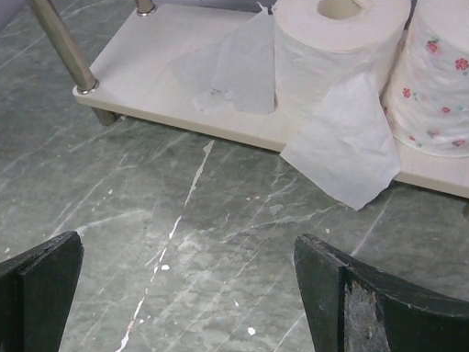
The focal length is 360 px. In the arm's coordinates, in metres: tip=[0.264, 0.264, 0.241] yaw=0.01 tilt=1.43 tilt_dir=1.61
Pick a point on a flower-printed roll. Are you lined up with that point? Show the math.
Flower-printed roll: at (452, 80)
Going straight down, the gripper lands at: (247, 337)
Offset right in the image ≈ 0.174 m
Offset up in the image ≈ 0.148 m
Image right, in the arm's axes = (cos(yaw), sin(yaw)) = (cos(0.01), sin(0.01)) = (1.000, 0.010)
Image up, in the arm's axes = (-sin(yaw), cos(yaw)) = (-0.010, 1.000)
Move = offset right × image right + offset up × image up = 0.174 × (1.000, 0.010) + 0.148 × (-0.010, 1.000) = (0.173, 0.150) m
Goal = tip + move = (0.264, 0.264) + (0.173, 0.150) = (0.437, 0.414) m
Distance to move = √(0.173² + 0.150²) = 0.229 m
Lined up (within 0.02 m)? 0.229 ≥ 0.02, so no
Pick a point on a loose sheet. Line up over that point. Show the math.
Loose sheet: at (351, 144)
Going straight down, the gripper lands at: (247, 337)
Offset right in the image ≈ 0.110 m
Offset up in the image ≈ 0.146 m
Image right, in the arm's axes = (cos(yaw), sin(yaw)) = (cos(0.01), sin(0.01)) = (1.000, 0.010)
Image up, in the arm's axes = (-sin(yaw), cos(yaw)) = (-0.010, 1.000)
Move = offset right × image right + offset up × image up = 0.110 × (1.000, 0.010) + 0.146 × (-0.010, 1.000) = (0.109, 0.147) m
Goal = tip + move = (0.264, 0.264) + (0.109, 0.147) = (0.373, 0.411) m
Distance to move = √(0.109² + 0.147²) = 0.183 m
Lined up already (within 0.02 m)? 0.183 ≥ 0.02, so no
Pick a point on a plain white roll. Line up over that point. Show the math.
Plain white roll: at (341, 43)
Going straight down, the gripper lands at: (247, 337)
Offset right in the image ≈ 0.102 m
Offset up in the image ≈ 0.189 m
Image right, in the arm's axes = (cos(yaw), sin(yaw)) = (cos(0.01), sin(0.01)) = (1.000, 0.010)
Image up, in the arm's axes = (-sin(yaw), cos(yaw)) = (-0.010, 1.000)
Move = offset right × image right + offset up × image up = 0.102 × (1.000, 0.010) + 0.189 × (-0.010, 1.000) = (0.100, 0.190) m
Goal = tip + move = (0.264, 0.264) + (0.100, 0.190) = (0.364, 0.454) m
Distance to move = √(0.100² + 0.190²) = 0.215 m
Lined up already (within 0.02 m)? 0.215 ≥ 0.02, so no
